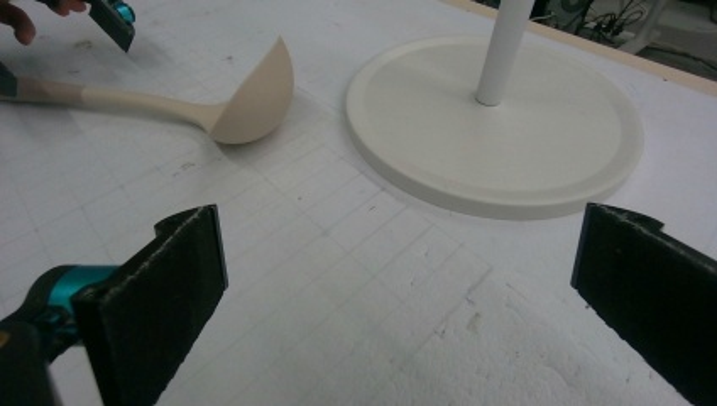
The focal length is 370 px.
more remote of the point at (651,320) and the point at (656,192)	point at (656,192)
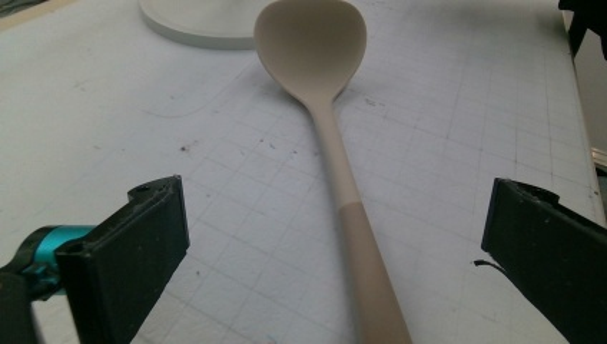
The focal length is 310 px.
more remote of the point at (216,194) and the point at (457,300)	point at (216,194)
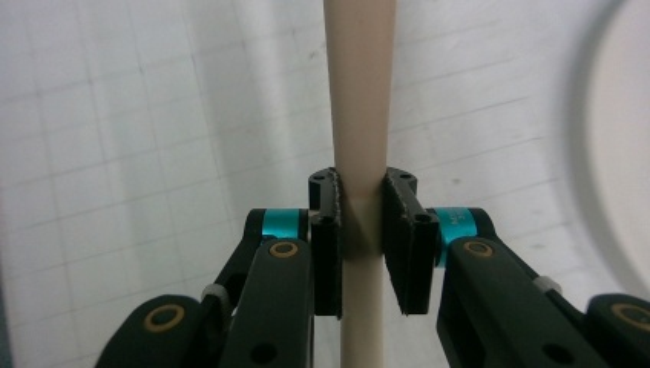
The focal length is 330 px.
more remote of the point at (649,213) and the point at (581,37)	point at (581,37)
